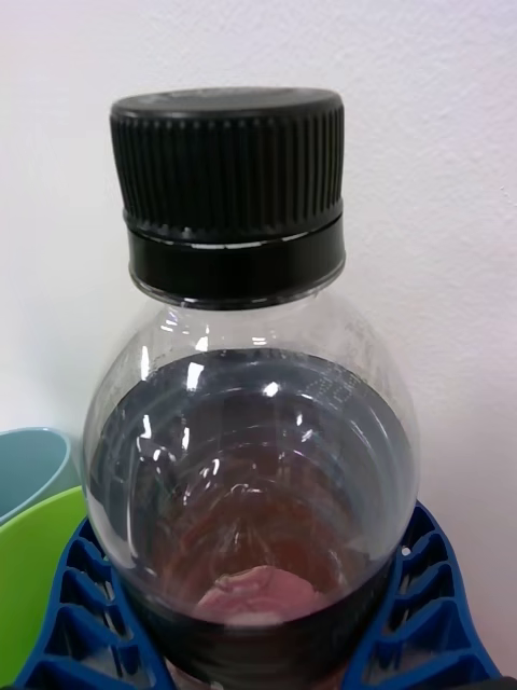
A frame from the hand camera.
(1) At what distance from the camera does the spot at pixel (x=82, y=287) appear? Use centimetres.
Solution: 31.8 cm.
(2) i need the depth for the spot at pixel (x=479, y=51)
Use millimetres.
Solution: 154 mm.
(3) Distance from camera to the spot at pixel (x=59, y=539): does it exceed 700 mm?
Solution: No.
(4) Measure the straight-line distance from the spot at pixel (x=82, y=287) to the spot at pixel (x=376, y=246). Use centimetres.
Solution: 22.1 cm.
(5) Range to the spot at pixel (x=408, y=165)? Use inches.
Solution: 7.1 in.
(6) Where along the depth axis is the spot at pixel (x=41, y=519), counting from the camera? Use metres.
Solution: 0.319 m.
